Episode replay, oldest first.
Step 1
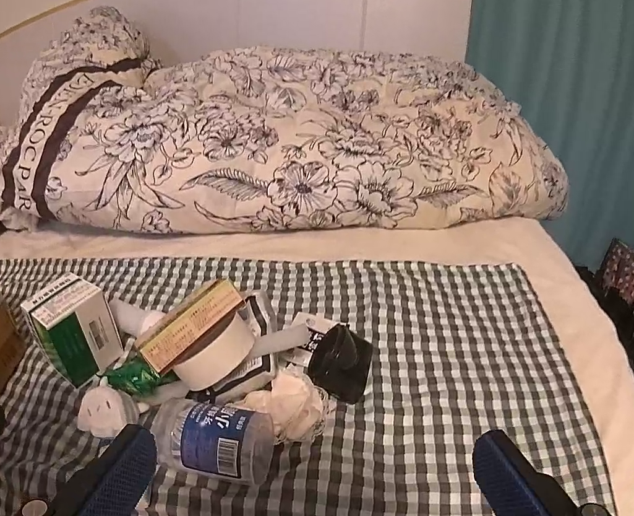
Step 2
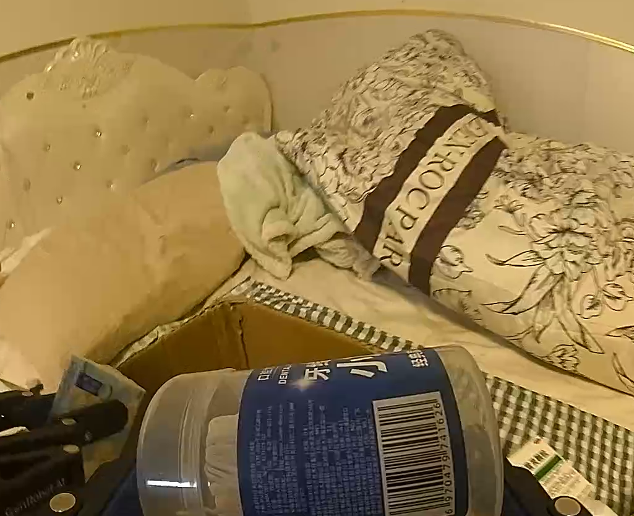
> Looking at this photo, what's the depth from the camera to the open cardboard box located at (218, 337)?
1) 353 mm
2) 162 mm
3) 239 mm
1
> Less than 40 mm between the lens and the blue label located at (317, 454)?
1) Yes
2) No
2
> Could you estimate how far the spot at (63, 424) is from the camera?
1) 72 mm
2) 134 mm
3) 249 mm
2
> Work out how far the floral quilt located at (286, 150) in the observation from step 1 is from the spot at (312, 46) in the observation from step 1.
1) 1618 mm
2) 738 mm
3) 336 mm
2
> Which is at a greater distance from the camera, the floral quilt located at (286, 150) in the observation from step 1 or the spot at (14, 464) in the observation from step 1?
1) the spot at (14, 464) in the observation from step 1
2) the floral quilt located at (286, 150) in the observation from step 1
2
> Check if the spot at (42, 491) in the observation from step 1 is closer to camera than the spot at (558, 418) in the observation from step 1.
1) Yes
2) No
1
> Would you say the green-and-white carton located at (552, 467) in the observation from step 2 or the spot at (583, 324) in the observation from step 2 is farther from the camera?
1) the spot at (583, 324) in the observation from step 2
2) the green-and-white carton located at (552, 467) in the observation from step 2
1
